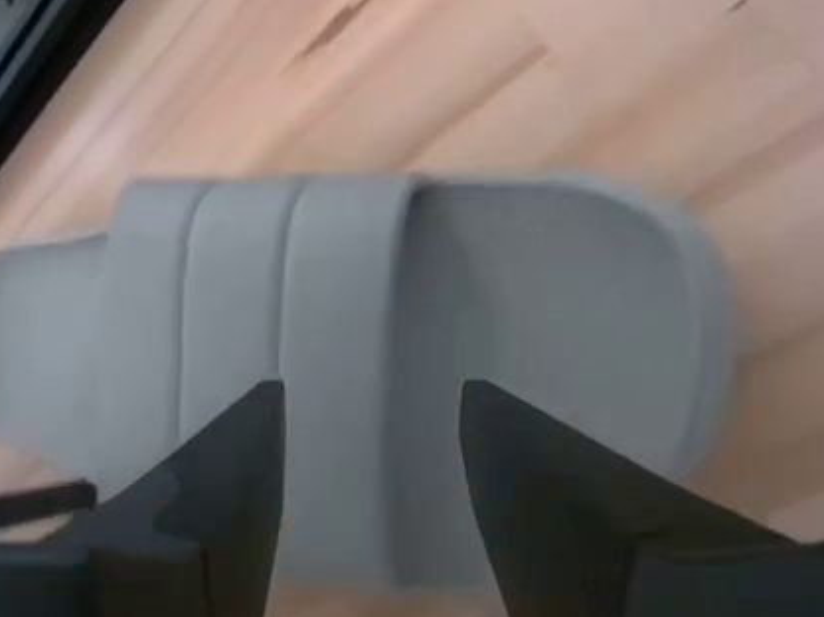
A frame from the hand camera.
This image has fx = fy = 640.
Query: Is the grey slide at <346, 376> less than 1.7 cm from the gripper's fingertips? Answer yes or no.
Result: no
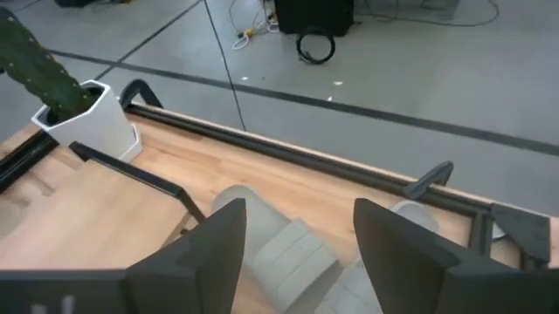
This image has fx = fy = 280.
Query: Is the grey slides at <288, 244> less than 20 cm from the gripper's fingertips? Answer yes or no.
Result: no
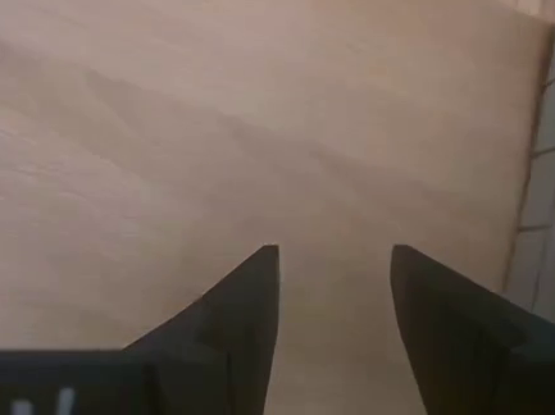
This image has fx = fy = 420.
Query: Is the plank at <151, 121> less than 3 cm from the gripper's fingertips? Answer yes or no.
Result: no
